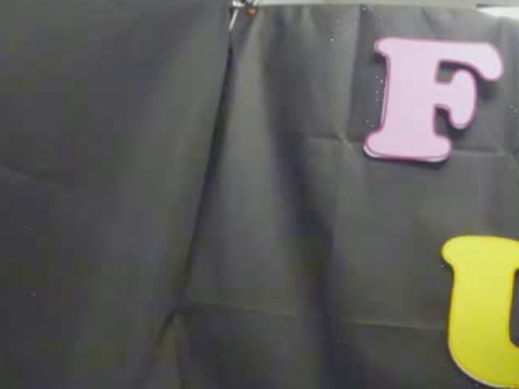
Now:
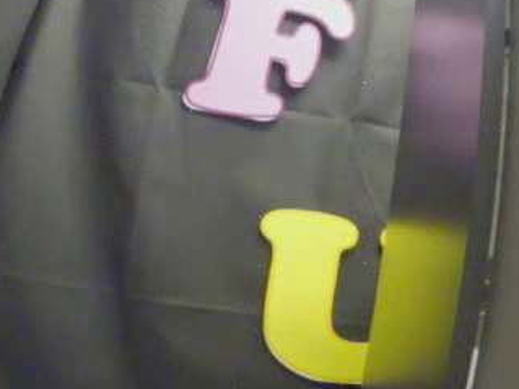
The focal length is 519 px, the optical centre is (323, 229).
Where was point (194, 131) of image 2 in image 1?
[377, 175]
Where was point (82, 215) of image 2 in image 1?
[288, 252]
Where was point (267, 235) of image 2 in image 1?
[449, 260]
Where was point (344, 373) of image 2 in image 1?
[516, 379]
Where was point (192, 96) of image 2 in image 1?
[371, 146]
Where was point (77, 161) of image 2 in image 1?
[280, 207]
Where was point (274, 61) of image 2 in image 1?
[437, 107]
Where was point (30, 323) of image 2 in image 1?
[244, 342]
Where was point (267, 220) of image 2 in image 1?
[448, 247]
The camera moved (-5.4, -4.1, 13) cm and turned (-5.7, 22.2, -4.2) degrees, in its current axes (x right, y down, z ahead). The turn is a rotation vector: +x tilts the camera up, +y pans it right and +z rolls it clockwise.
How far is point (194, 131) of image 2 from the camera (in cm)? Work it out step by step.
In image 1: (377, 175)
Lens distortion: too large to triangulate
Estimated depth ≈ 89.5 cm
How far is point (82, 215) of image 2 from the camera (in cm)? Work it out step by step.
In image 1: (288, 252)
Lens distortion: too large to triangulate
Estimated depth ≈ 80.8 cm
